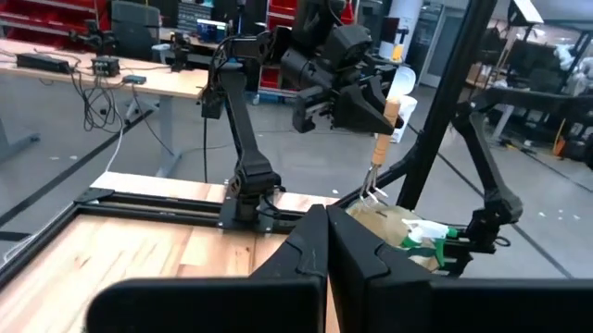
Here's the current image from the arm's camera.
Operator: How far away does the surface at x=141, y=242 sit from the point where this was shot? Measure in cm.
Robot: 61 centimetres
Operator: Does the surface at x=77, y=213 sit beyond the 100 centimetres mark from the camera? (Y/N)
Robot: N
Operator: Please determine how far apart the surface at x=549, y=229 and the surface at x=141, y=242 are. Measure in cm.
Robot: 337 centimetres
